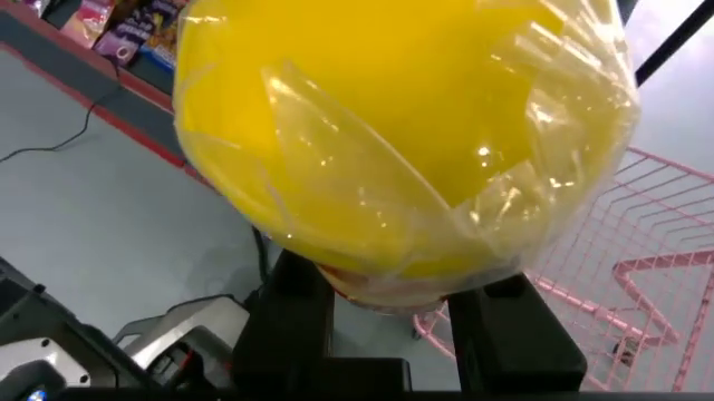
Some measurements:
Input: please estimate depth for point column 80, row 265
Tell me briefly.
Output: It's about 1.198 metres away.
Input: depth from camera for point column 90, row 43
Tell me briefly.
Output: It's roughly 0.890 metres from the lens.
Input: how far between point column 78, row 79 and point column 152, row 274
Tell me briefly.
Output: Roughly 0.804 metres.
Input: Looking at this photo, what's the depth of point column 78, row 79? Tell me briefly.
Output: Approximately 1.356 metres.
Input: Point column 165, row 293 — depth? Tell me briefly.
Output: Approximately 1.144 metres.
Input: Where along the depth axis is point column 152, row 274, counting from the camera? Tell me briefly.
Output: Estimated at 1.167 metres.
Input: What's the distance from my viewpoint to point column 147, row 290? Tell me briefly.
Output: Its depth is about 1.152 metres.
